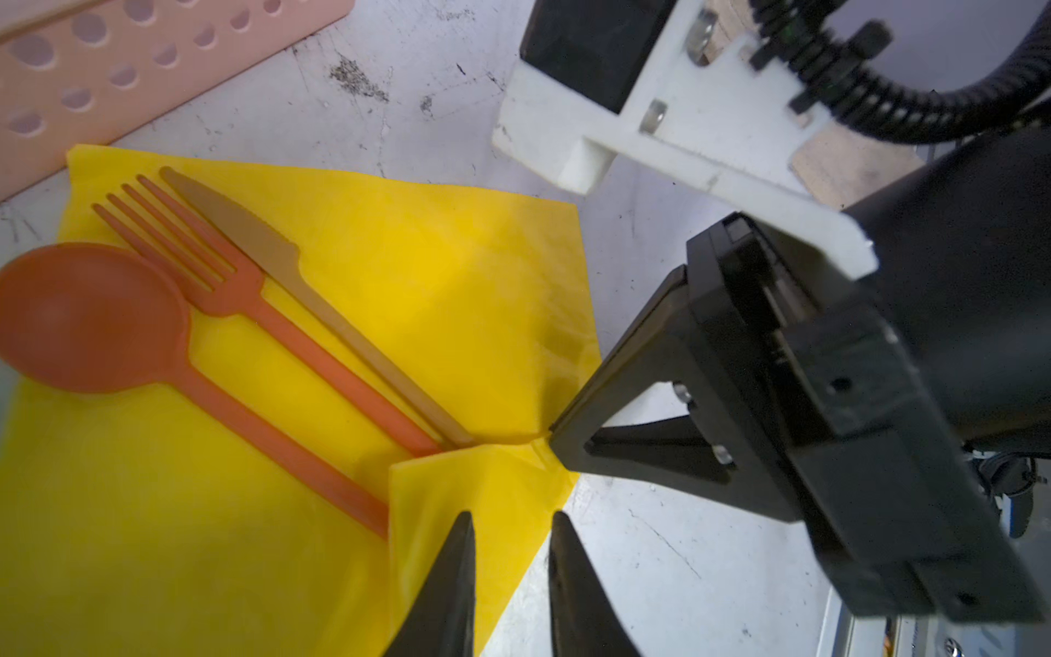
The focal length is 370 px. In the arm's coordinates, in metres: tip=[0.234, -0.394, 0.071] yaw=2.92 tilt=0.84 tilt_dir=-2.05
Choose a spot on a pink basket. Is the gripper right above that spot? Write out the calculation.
Pink basket: at (115, 62)
Where the gripper would land: (475, 513)
Offset right in the image ≈ -0.127 m
Offset up in the image ≈ 0.130 m
Image right, in the arm's axes = (cos(yaw), sin(yaw)) = (cos(2.92), sin(2.92)) = (-0.976, 0.220)
Image up, in the arm's axes = (-sin(yaw), cos(yaw)) = (-0.220, -0.976)
Move = offset right × image right + offset up × image up = -0.127 × (-0.976, 0.220) + 0.130 × (-0.220, -0.976) = (0.095, -0.155) m
Goal = tip + move = (0.234, -0.394) + (0.095, -0.155) = (0.329, -0.549) m
Distance to move = √(0.095² + (-0.155)²) = 0.182 m
Lined up (within 0.02 m)? 0.182 ≥ 0.02, so no
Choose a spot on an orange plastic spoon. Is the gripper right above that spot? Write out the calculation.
Orange plastic spoon: at (93, 311)
Where the gripper would land: (475, 513)
Offset right in the image ≈ -0.119 m
Offset up in the image ≈ 0.057 m
Image right, in the arm's axes = (cos(yaw), sin(yaw)) = (cos(2.92), sin(2.92)) = (-0.976, 0.220)
Image up, in the arm's axes = (-sin(yaw), cos(yaw)) = (-0.220, -0.976)
Move = offset right × image right + offset up × image up = -0.119 × (-0.976, 0.220) + 0.057 × (-0.220, -0.976) = (0.104, -0.082) m
Goal = tip + move = (0.234, -0.394) + (0.104, -0.082) = (0.338, -0.476) m
Distance to move = √(0.104² + (-0.082)²) = 0.132 m
Lined up (within 0.02 m)? 0.132 ≥ 0.02, so no
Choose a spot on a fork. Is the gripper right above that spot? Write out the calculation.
Fork: at (224, 293)
Where the gripper would land: (475, 513)
Offset right in the image ≈ -0.093 m
Offset up in the image ≈ 0.070 m
Image right, in the arm's axes = (cos(yaw), sin(yaw)) = (cos(2.92), sin(2.92)) = (-0.976, 0.220)
Image up, in the arm's axes = (-sin(yaw), cos(yaw)) = (-0.220, -0.976)
Move = offset right × image right + offset up × image up = -0.093 × (-0.976, 0.220) + 0.070 × (-0.220, -0.976) = (0.075, -0.089) m
Goal = tip + move = (0.234, -0.394) + (0.075, -0.089) = (0.309, -0.483) m
Distance to move = √(0.075² + (-0.089)²) = 0.116 m
Lined up (within 0.02 m)? 0.116 ≥ 0.02, so no
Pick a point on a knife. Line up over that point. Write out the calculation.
Knife: at (264, 245)
Where the gripper would land: (475, 513)
Offset right in the image ≈ -0.085 m
Offset up in the image ≈ 0.091 m
Image right, in the arm's axes = (cos(yaw), sin(yaw)) = (cos(2.92), sin(2.92)) = (-0.976, 0.220)
Image up, in the arm's axes = (-sin(yaw), cos(yaw)) = (-0.220, -0.976)
Move = offset right × image right + offset up × image up = -0.085 × (-0.976, 0.220) + 0.091 × (-0.220, -0.976) = (0.063, -0.108) m
Goal = tip + move = (0.234, -0.394) + (0.063, -0.108) = (0.297, -0.502) m
Distance to move = √(0.063² + (-0.108)²) = 0.125 m
Lined up before moving (within 0.02 m)? 0.125 ≥ 0.02, so no
